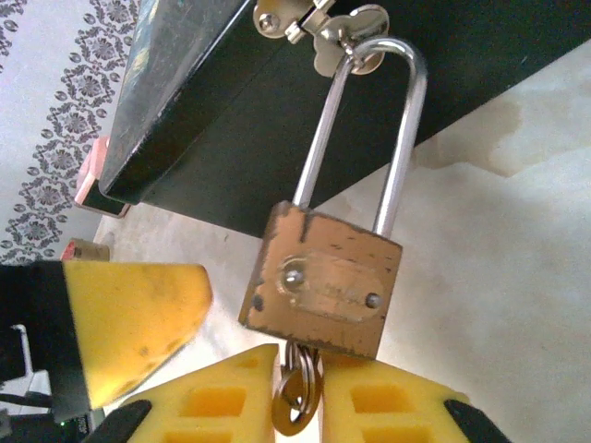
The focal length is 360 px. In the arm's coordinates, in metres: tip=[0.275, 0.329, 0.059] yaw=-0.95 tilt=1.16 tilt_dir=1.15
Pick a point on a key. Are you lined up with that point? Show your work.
Key: at (295, 399)
Where the gripper would land if it went straight down: (404, 371)
Gap right in the image ≈ 0.010 m (measured parallel to the ground, though from here the point appears left of the landing spot)
Gap up in the image ≈ -0.008 m
Image right, in the arm's axes = (cos(yaw), sin(yaw)) = (cos(-0.95), sin(-0.95)) = (0.582, -0.813)
Image up, in the arm's axes = (-sin(yaw), cos(yaw)) = (0.813, 0.582)
Move = gap right × image right + gap up × image up = 0.010 × (0.582, -0.813) + (-0.008) × (0.813, 0.582) = (-0.001, -0.013) m
Goal = tip + move = (0.275, 0.329) + (-0.001, -0.013) = (0.274, 0.316) m
Distance to move = √((-0.001)² + (-0.013)²) = 0.013 m
Lined up (within 0.02 m)? 0.013 < 0.02, so yes
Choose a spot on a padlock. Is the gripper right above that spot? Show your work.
Padlock: at (323, 286)
Where the gripper would land if it went straight down: (404, 371)
Gap right in the image ≈ 0.025 m (measured parallel to the ground, though from here the point appears left of the landing spot)
Gap up in the image ≈ 0.011 m
Image right, in the arm's axes = (cos(yaw), sin(yaw)) = (cos(-0.95), sin(-0.95)) = (0.582, -0.813)
Image up, in the arm's axes = (-sin(yaw), cos(yaw)) = (0.813, 0.582)
Move = gap right × image right + gap up × image up = 0.025 × (0.582, -0.813) + 0.011 × (0.813, 0.582) = (0.023, -0.014) m
Goal = tip + move = (0.275, 0.329) + (0.023, -0.014) = (0.298, 0.315) m
Distance to move = √(0.023² + (-0.014)²) = 0.027 m
Lined up (within 0.02 m)? 0.027 ≥ 0.02, so no
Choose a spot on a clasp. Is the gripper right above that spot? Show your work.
Clasp: at (319, 28)
Where the gripper would land if it went straight down: (404, 371)
Gap right in the image ≈ 0.033 m (measured parallel to the ground, though from here the point appears left of the landing spot)
Gap up in the image ≈ 0.077 m
Image right, in the arm's axes = (cos(yaw), sin(yaw)) = (cos(-0.95), sin(-0.95)) = (0.582, -0.813)
Image up, in the arm's axes = (-sin(yaw), cos(yaw)) = (0.813, 0.582)
Move = gap right × image right + gap up × image up = 0.033 × (0.582, -0.813) + 0.077 × (0.813, 0.582) = (0.082, 0.018) m
Goal = tip + move = (0.275, 0.329) + (0.082, 0.018) = (0.357, 0.347) m
Distance to move = √(0.082² + 0.018²) = 0.084 m
Lined up (within 0.02 m)? 0.084 ≥ 0.02, so no
